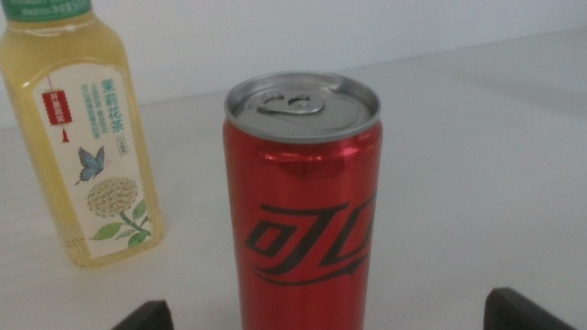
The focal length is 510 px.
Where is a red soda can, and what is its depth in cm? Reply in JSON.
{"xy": [301, 127], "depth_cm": 16.5}
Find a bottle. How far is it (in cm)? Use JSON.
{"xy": [60, 49], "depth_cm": 25.1}
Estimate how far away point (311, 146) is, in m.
0.16
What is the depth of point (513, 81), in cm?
60.7
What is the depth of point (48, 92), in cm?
25.4
